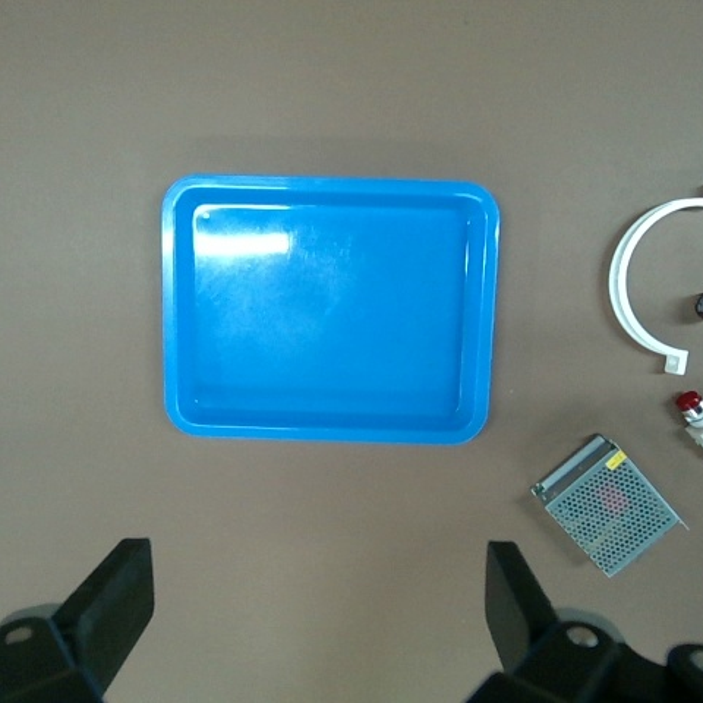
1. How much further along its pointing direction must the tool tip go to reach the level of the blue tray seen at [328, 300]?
Approximately 44.1 cm
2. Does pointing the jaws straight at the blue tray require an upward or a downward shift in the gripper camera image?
Up
